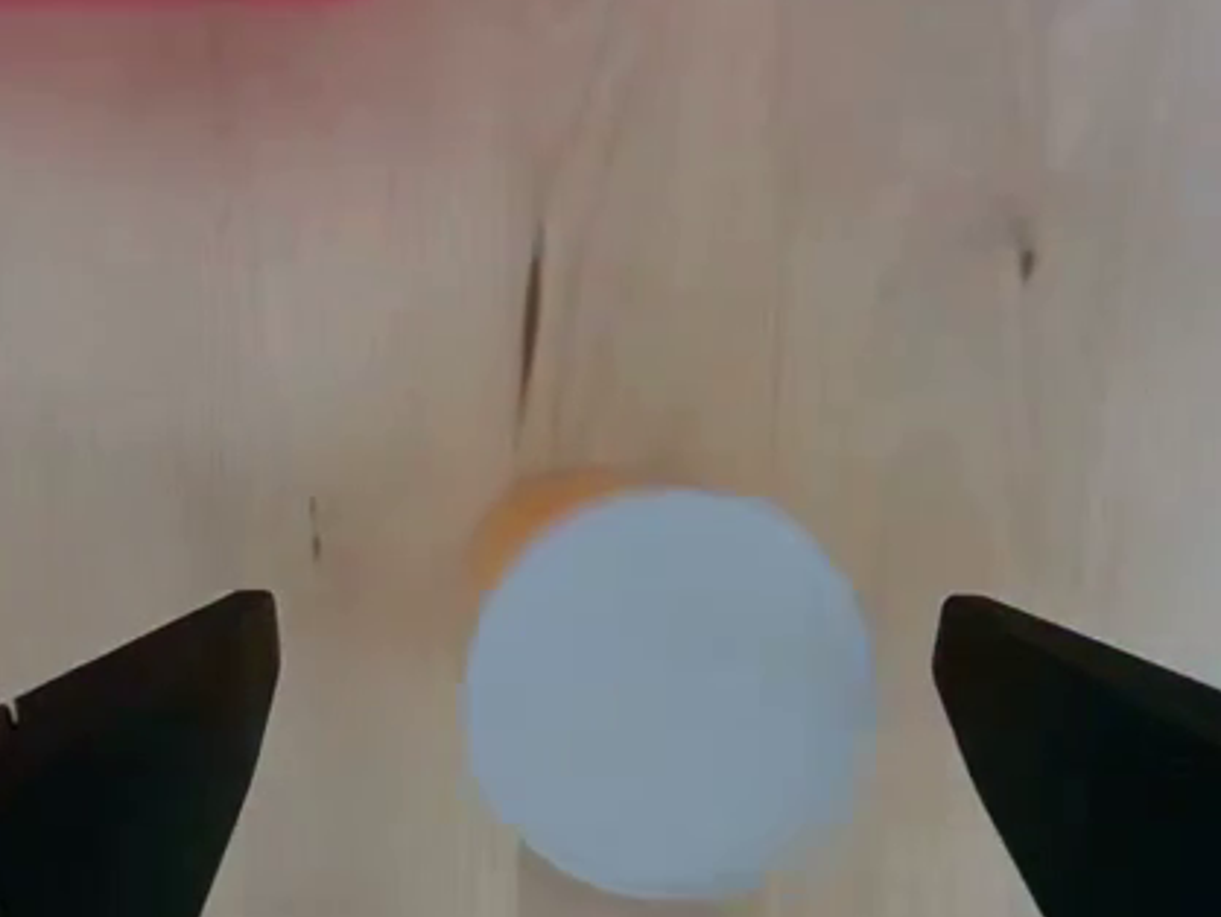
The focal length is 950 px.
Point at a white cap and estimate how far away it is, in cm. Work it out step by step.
Position in the image: (670, 684)
Endpoints: (465, 693), (871, 693)
Span in the image = 871 - 465 = 406 px
Real span ≈ 4.5 cm
Depth = focal length * real span / span in the image = 950 * 4.5 / 406 = 10.5 cm
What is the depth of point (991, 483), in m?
0.170
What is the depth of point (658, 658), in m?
0.102
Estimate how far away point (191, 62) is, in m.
0.155
